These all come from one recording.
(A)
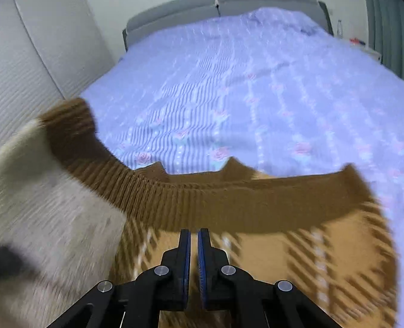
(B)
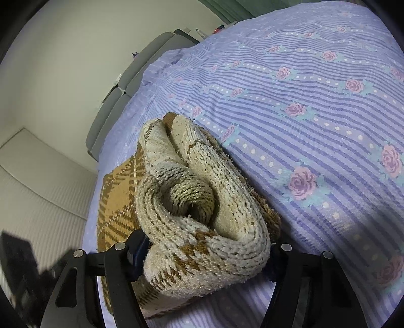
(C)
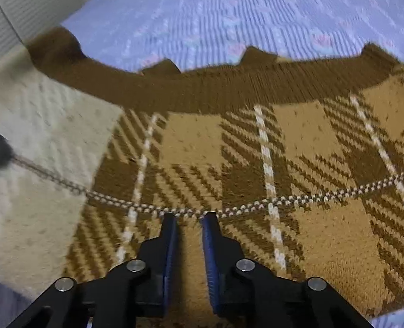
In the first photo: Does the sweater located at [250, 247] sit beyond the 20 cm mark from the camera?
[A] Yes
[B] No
[B] No
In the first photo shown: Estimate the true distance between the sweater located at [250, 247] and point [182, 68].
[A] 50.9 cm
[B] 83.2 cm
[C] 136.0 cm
[A] 50.9 cm
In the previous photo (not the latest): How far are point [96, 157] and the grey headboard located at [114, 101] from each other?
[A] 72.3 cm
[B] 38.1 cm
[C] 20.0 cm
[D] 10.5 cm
[A] 72.3 cm
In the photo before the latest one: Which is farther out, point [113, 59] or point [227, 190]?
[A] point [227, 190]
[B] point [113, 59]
[B] point [113, 59]
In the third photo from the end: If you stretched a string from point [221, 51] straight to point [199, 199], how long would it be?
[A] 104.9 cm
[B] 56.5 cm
[B] 56.5 cm
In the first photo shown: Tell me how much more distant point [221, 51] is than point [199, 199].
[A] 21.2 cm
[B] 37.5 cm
[B] 37.5 cm
